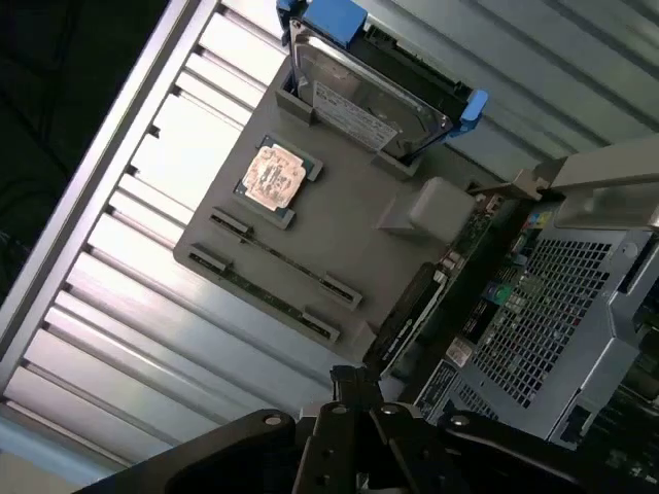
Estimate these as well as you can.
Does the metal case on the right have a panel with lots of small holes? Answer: Yes, the case has a perforated metal panel.
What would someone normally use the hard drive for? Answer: It is used for storing a computer's data and files.
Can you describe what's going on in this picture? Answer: A dark gripper reaches in from the bottom edge over a slatted metal surface. On the surface is a grey tray holding computer parts, including a square chip, long thin sticks and a drive with blue clips. An open metal computer case sits on the right.
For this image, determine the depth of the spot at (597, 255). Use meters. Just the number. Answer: 0.243
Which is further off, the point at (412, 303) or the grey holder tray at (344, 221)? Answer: grey holder tray
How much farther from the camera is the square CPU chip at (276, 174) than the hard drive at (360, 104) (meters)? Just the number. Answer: 0.090
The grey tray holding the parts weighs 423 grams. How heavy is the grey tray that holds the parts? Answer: The grey tray weighs 423 grams.
